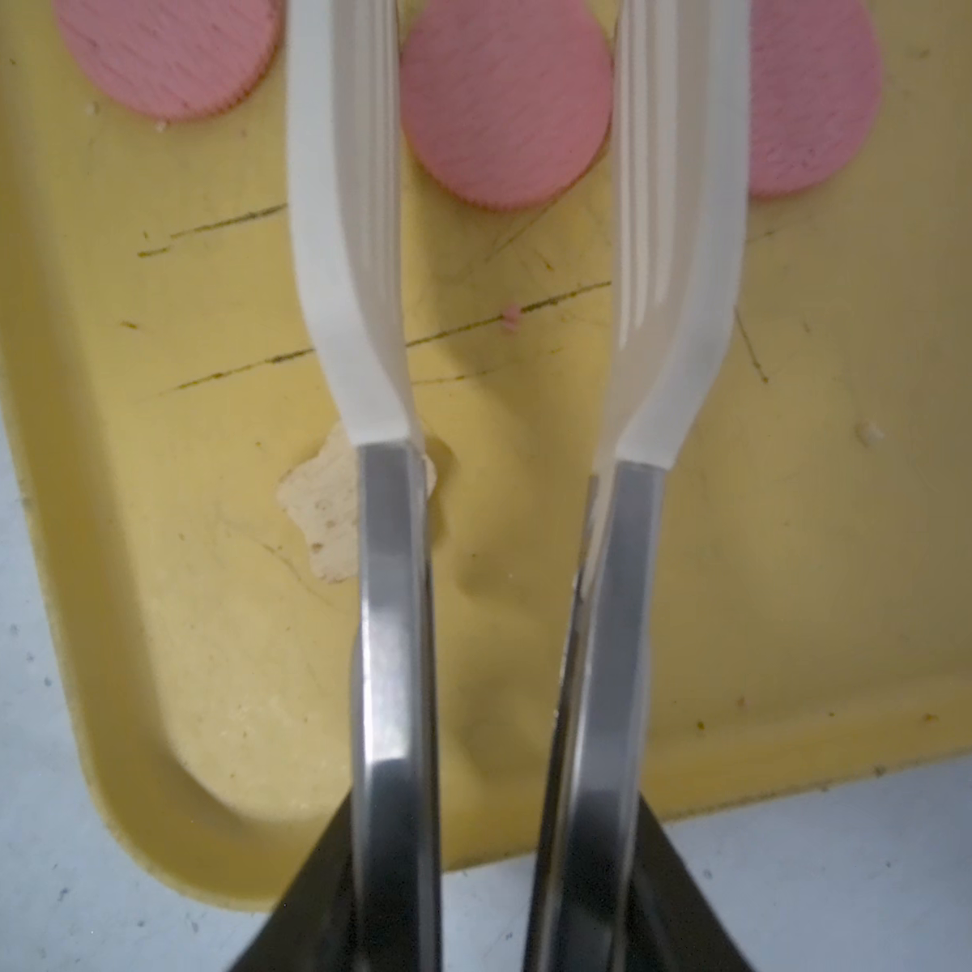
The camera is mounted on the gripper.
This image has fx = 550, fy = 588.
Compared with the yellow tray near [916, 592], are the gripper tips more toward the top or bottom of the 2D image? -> The gripper tips are nearer the bottom of the 2D image than the yellow tray near [916, 592].
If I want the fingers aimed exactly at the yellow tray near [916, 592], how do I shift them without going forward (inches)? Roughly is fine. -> Shift it 4 inches right and 1 inch up.
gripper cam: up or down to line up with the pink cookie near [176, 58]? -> Up from the camera's view.
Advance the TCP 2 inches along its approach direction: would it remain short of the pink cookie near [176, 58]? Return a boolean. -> True
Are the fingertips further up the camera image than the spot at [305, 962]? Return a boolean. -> True.
